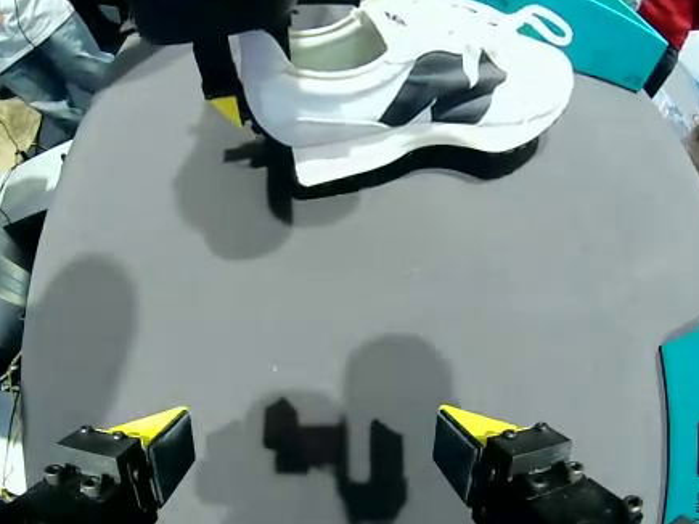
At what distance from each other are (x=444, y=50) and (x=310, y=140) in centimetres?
11.8

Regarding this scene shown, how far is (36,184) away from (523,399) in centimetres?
99.7

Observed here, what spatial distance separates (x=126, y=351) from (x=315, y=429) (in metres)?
0.15

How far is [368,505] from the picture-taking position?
177mm

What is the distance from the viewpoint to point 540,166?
0.30 m

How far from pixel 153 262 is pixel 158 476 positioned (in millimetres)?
210

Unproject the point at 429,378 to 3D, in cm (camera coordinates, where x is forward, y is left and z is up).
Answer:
(21.3, -5.5, -7.6)

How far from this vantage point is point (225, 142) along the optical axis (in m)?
0.29

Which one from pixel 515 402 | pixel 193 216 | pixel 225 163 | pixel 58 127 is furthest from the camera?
pixel 58 127

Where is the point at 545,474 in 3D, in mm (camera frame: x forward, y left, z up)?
(62, -50, -50)

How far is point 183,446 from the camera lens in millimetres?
90

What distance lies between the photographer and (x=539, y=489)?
0.184ft

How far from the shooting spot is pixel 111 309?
223 millimetres

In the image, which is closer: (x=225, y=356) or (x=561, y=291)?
(x=225, y=356)

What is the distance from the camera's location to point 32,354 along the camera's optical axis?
20.0cm

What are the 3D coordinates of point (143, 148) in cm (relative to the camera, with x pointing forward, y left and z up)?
(29.3, 20.8, 12.3)

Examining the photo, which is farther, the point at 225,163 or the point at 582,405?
the point at 225,163

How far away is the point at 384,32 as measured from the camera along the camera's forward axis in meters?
0.20

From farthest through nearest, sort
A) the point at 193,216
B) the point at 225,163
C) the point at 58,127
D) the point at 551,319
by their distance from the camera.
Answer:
the point at 58,127 > the point at 225,163 > the point at 193,216 > the point at 551,319

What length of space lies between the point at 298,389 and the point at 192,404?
0.246 feet

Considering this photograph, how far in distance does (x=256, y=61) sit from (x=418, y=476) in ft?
0.93

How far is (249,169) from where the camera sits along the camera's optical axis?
27.9 centimetres

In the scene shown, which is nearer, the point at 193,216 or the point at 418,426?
the point at 418,426
